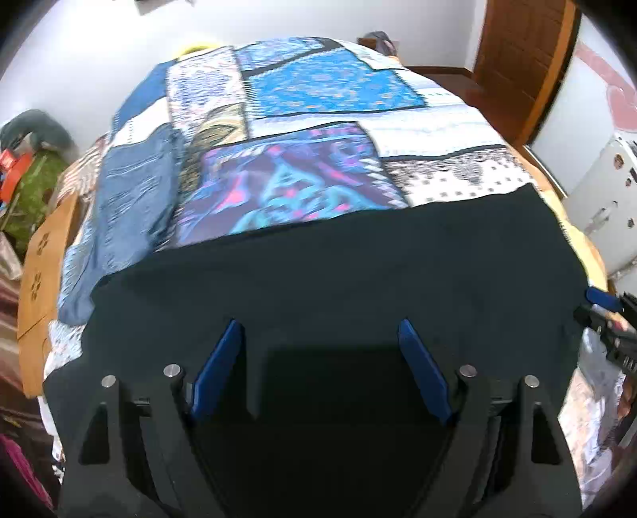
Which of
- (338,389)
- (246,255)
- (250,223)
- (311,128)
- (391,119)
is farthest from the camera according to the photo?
(391,119)

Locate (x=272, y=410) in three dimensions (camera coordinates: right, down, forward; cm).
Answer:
(-2.3, 7.1, 9.7)

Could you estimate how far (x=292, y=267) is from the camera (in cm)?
12.6

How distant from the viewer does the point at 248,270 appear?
12.6cm

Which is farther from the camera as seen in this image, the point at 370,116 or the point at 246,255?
the point at 370,116

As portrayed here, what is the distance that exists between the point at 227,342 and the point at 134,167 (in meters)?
0.394

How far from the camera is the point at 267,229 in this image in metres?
0.140

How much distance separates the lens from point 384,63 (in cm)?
35.4

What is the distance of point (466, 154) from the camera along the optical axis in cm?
25.0

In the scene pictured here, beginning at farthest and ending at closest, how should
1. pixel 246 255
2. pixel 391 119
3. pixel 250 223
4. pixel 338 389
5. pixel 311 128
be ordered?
1. pixel 391 119
2. pixel 311 128
3. pixel 250 223
4. pixel 246 255
5. pixel 338 389

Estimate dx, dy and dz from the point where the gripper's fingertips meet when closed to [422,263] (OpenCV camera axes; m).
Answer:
(0.059, -0.031, 0.003)

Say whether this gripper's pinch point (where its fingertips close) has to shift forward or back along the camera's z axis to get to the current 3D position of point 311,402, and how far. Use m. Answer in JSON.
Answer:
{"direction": "back", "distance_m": 0.032}

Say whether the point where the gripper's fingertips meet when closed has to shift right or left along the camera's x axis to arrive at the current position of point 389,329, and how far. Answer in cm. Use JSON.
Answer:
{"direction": "right", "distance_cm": 3.4}

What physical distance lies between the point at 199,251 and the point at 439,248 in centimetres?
14.9

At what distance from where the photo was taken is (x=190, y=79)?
1.233ft

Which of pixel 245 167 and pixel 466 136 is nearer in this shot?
pixel 245 167

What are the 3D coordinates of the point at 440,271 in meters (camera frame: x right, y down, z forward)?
(0.071, 0.008, 0.133)

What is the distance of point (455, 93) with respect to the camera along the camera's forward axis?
128.6cm

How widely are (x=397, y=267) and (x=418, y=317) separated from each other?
0.098ft

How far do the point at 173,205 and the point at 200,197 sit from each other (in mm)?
80

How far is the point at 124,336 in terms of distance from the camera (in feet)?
0.362

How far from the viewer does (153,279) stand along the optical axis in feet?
0.421

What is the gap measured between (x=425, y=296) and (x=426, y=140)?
0.745 ft

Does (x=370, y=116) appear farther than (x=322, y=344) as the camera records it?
Yes

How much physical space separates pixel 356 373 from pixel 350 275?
0.050 meters

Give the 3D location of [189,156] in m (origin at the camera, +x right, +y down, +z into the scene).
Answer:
(-0.172, -0.133, 0.270)

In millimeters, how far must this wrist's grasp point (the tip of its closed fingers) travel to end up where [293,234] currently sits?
50
